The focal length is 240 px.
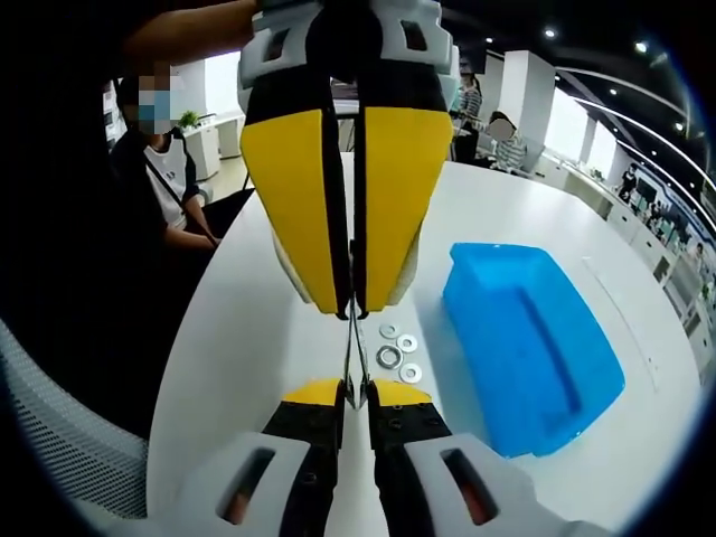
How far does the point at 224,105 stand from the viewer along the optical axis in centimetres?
284.8

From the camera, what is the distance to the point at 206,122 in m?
2.632

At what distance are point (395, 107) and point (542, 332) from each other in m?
0.232

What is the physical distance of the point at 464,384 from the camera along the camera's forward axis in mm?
145

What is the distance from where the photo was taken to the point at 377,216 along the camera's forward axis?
0.047 m

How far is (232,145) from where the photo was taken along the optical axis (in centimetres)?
302.5

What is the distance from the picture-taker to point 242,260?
0.760ft

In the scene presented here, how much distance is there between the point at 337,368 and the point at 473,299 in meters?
0.106

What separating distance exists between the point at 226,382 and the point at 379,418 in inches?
4.75

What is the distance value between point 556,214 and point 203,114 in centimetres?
463.3

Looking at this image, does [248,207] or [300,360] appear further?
[248,207]

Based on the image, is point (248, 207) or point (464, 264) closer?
point (464, 264)

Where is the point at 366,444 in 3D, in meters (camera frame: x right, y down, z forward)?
(0.004, 0.102, 0.115)

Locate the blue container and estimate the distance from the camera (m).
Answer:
[527, 335], 0.173 m

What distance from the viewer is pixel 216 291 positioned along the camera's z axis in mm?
196

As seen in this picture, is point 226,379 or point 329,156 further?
point 226,379

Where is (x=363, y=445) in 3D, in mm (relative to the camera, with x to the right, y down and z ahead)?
(2, 103, 114)

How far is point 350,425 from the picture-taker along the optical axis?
12.4 cm
